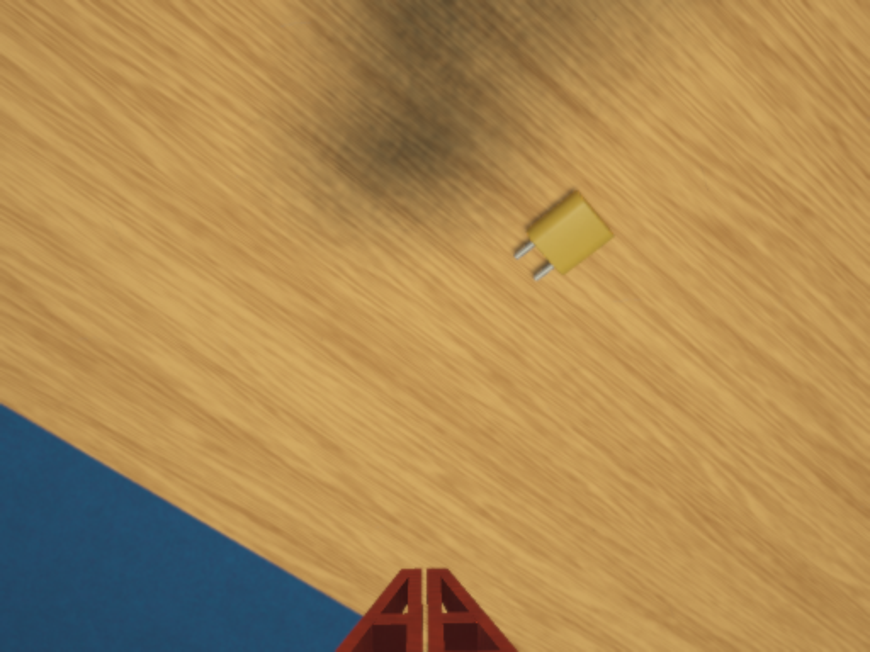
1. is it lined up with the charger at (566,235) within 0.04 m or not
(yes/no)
No.
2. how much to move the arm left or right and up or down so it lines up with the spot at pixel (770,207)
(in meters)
right by 0.209, up by 0.029
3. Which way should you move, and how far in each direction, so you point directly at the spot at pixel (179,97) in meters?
left by 0.139, up by 0.092
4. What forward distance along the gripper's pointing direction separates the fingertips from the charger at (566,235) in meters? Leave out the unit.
0.292
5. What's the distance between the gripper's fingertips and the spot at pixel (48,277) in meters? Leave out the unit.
0.420
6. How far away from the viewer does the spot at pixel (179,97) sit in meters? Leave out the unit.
0.399
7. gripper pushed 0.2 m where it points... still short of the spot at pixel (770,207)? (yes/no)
Yes.
